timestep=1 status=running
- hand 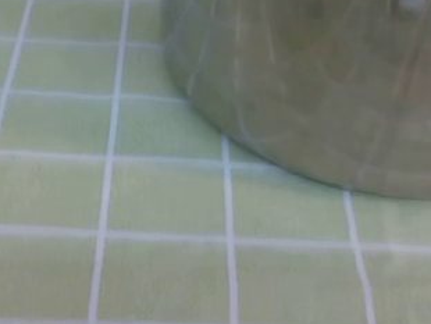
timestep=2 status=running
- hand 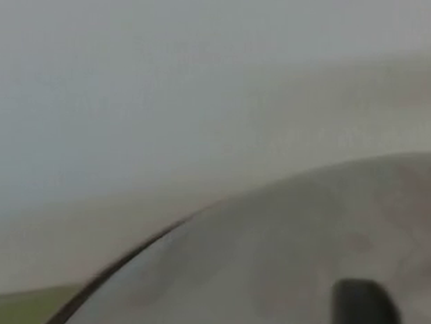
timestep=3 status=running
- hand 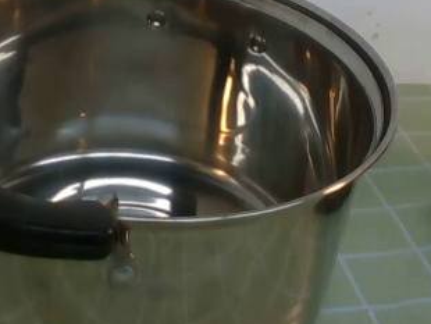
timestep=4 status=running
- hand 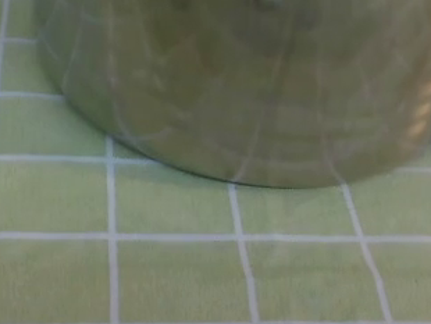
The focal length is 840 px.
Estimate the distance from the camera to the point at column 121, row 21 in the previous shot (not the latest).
0.494 m
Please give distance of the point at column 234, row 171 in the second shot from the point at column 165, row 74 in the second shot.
0.068 m
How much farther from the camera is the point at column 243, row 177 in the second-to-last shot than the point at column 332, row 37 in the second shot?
0.186 m
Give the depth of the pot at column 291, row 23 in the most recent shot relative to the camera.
0.278 m
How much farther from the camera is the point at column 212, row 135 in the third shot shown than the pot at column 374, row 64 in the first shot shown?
0.230 m
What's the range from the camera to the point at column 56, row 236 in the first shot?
0.320 m
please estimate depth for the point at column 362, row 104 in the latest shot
0.315 m
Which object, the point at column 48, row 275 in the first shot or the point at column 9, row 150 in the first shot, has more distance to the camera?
the point at column 9, row 150 in the first shot
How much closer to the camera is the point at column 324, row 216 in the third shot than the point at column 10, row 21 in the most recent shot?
0.081 m
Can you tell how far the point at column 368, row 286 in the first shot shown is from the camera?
0.315 m
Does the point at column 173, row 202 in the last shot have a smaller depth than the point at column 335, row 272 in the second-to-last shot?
yes
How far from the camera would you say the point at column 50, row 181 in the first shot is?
0.341 m
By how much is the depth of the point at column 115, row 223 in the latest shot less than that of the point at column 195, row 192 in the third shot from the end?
0.067 m
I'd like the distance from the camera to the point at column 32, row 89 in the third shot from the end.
0.334 m
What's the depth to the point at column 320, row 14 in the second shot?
0.328 m
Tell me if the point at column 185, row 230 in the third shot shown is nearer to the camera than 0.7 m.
yes
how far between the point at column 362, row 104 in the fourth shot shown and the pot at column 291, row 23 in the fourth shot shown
0.054 m
